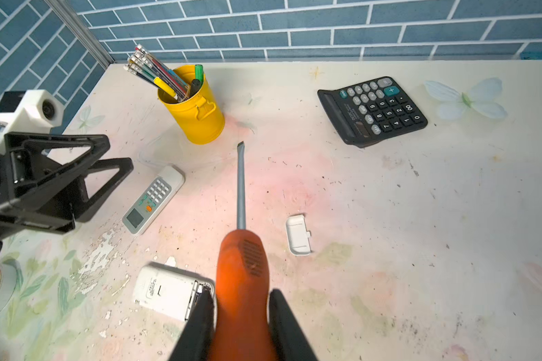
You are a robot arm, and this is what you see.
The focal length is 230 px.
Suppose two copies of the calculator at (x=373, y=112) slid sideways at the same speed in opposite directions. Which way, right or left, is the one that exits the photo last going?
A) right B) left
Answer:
B
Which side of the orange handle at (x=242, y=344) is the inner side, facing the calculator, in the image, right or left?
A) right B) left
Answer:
A
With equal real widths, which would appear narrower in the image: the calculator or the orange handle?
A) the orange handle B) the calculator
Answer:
B
